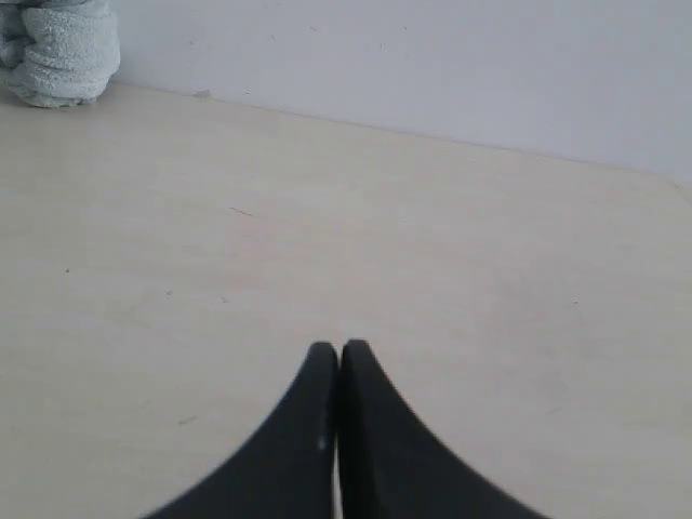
Question: am i right that the spot at <380, 302> is further from camera than the spot at <383, 82>
(yes/no)
Answer: no

Question: How far away from the viewer does the spot at <382, 144> sit?
Answer: approximately 61.8 centimetres

Question: Find the real distance, not the image one, between the spot at <488, 395> and the spot at <383, 82>.
Answer: approximately 41.2 centimetres

